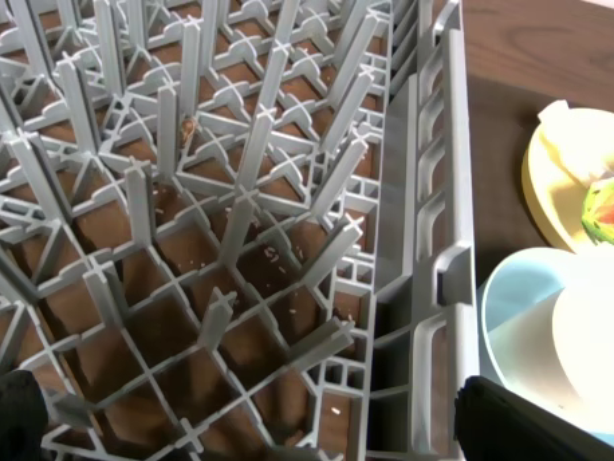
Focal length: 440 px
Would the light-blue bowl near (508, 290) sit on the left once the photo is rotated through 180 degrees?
yes
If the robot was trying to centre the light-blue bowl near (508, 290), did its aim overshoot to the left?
yes
